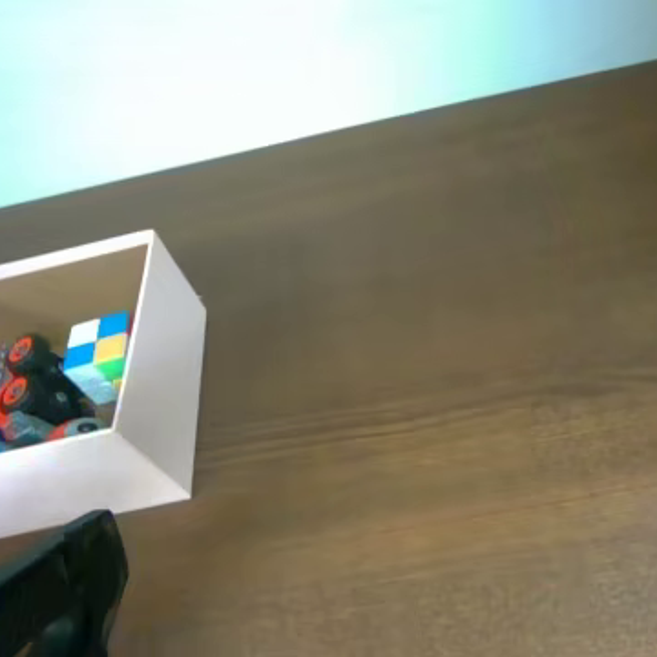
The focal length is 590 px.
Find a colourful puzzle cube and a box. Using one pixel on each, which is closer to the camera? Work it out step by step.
Colourful puzzle cube: at (99, 336), depth ≈ 47.6 cm
Box: at (115, 468), depth ≈ 38.2 cm
Compare the depths: 38.2 < 47.6
Closer: box
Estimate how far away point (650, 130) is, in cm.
61.1
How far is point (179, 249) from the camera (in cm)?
61.4
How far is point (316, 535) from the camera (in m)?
0.398
